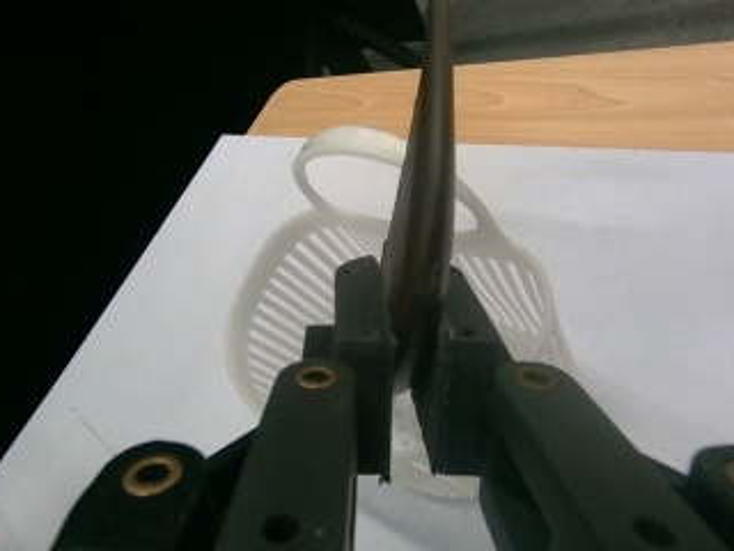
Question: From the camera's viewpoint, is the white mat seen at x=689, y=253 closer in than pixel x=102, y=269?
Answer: Yes.

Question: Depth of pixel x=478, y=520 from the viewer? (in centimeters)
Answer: The camera is 22 centimeters from pixel x=478, y=520.

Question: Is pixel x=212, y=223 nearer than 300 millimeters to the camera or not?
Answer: No.

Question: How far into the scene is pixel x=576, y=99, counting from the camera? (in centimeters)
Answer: Depth: 33 centimeters.

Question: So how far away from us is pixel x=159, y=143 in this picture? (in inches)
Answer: About 42 inches.

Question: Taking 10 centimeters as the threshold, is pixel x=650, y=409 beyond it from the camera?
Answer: Yes.

